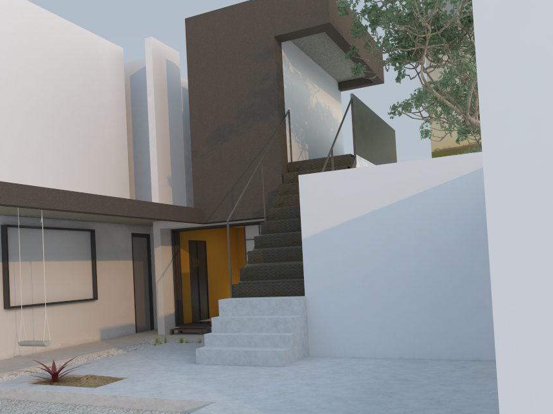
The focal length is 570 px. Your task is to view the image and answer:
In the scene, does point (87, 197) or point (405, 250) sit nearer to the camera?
point (405, 250)

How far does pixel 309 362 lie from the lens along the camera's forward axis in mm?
6450

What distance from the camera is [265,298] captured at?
705 centimetres

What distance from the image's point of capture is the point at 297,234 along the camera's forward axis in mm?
8118

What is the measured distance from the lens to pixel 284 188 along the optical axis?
9.31m

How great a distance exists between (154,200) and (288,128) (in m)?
3.01

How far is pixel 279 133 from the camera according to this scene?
31.8 ft

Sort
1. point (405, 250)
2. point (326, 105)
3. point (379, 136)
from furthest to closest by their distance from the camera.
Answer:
1. point (326, 105)
2. point (379, 136)
3. point (405, 250)

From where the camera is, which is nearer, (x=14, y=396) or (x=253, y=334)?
(x=14, y=396)

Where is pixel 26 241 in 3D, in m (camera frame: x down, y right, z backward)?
(0.55, -3.98, -8.94)

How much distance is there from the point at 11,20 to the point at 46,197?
393 centimetres

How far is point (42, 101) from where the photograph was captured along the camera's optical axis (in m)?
9.63

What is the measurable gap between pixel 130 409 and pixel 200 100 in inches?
257

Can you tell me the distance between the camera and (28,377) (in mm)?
6300

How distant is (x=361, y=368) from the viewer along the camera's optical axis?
594cm

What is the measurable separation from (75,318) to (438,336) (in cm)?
633

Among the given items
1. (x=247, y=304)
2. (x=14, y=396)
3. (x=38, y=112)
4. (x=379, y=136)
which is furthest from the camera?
(x=379, y=136)

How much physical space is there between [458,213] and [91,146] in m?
7.00

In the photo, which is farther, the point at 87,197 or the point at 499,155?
the point at 87,197

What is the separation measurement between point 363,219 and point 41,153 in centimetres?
572

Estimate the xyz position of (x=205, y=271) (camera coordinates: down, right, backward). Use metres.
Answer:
(1.41, -1.55, -12.32)

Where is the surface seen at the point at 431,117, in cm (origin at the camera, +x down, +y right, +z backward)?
(-146, 252, -957)

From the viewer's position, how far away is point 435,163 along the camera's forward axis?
6.50 metres
